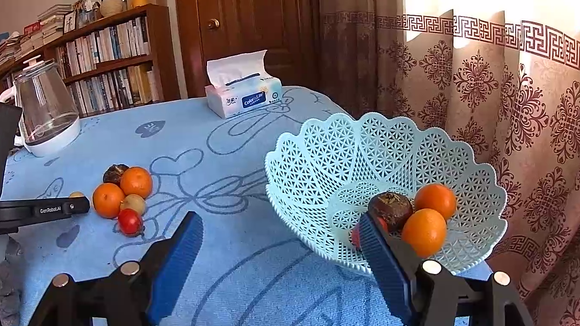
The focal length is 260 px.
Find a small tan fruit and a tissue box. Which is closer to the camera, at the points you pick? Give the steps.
Small tan fruit: pixel (133, 202), depth ≈ 23.5 cm
Tissue box: pixel (256, 91), depth ≈ 47.2 cm
Comparison: 23.5 < 47.2
Answer: small tan fruit
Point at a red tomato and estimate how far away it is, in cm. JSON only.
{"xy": [131, 223], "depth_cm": 21.2}
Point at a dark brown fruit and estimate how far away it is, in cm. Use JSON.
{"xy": [111, 175], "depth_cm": 28.2}
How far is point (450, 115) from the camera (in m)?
0.518
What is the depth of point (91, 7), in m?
1.026
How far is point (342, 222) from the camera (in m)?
0.222
